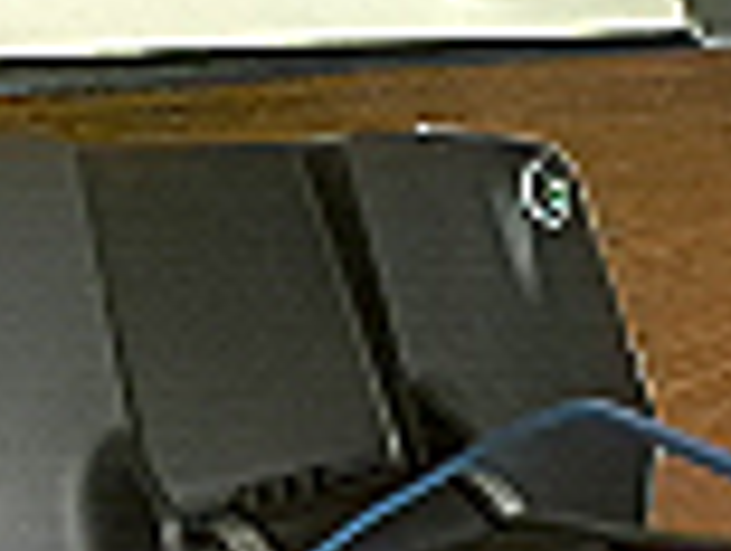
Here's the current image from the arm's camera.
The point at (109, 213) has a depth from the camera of 54.7 cm.
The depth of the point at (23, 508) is 43.2 cm.
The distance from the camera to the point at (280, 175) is 63.2 cm.
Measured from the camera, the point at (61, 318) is 47.3 cm away.
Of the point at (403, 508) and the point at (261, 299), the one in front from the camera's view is the point at (403, 508).
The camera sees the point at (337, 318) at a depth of 60.4 cm.
